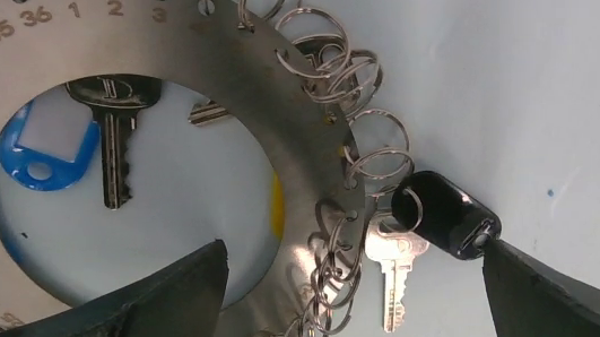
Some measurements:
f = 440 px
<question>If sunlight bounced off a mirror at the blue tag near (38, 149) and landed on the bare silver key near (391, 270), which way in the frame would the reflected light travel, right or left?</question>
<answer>right</answer>
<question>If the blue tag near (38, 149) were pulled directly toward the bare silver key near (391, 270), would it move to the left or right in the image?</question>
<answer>right</answer>
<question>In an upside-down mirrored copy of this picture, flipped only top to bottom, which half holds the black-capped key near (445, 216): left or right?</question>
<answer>right</answer>
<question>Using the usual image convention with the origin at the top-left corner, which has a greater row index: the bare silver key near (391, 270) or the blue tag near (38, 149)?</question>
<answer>the bare silver key</answer>
